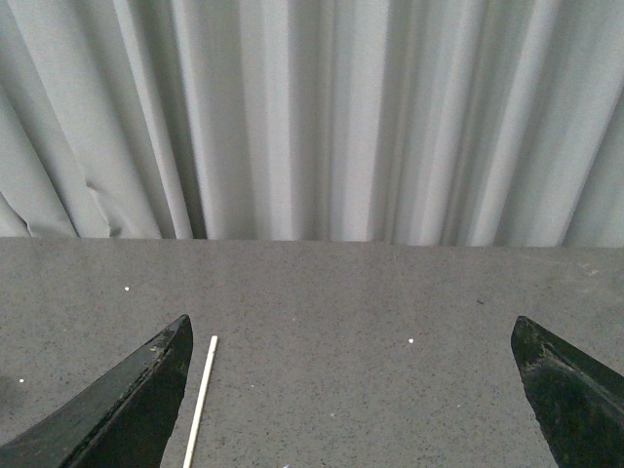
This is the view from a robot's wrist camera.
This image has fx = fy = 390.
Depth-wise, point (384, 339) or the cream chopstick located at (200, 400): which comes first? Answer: cream chopstick located at (200, 400)
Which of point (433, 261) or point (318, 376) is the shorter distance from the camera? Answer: point (318, 376)
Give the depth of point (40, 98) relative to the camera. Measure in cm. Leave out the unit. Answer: 56.8
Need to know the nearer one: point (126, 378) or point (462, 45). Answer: point (126, 378)
